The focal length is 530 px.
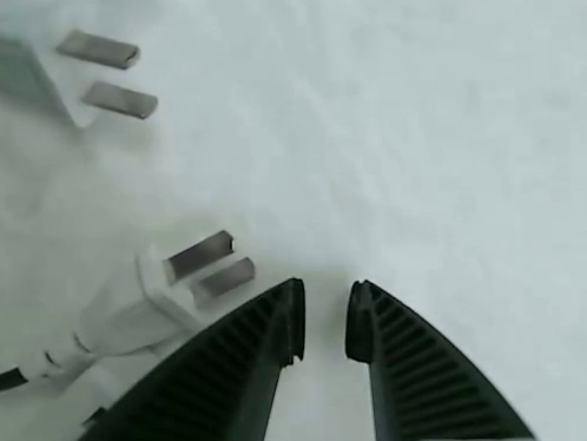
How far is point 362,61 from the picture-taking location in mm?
133

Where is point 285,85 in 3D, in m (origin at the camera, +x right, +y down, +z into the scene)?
(-0.002, -0.034, 0.135)

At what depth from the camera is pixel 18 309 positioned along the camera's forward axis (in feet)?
0.48

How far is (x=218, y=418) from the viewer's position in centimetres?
8.9

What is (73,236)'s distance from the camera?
0.471 ft

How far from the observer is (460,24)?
0.430 ft

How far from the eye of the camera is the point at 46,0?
134 mm

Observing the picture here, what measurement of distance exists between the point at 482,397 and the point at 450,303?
51mm

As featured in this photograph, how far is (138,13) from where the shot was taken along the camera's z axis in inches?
5.31

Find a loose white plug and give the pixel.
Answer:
(155, 284)

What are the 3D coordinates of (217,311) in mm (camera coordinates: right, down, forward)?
(-20, 24, 144)

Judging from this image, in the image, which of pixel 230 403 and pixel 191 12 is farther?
pixel 191 12

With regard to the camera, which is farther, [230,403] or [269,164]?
[269,164]

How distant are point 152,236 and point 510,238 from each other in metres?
0.09

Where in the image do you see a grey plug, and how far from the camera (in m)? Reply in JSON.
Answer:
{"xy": [60, 66], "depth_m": 0.126}

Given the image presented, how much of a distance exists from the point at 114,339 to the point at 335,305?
2.18 inches

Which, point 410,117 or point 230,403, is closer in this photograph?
point 230,403

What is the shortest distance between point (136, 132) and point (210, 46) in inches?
1.13

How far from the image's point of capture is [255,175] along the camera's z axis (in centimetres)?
13.8
